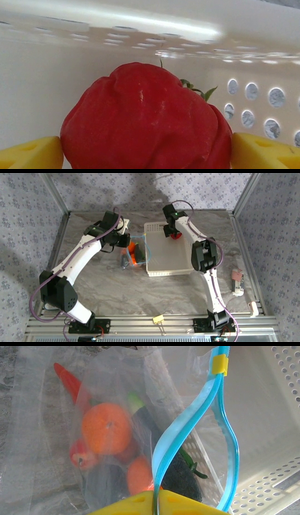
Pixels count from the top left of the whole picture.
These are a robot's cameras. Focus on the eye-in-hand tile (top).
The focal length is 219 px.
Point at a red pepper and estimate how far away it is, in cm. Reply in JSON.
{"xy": [142, 113], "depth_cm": 8.0}
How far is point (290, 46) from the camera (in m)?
0.07
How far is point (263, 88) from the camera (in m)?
0.11
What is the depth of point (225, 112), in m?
0.13
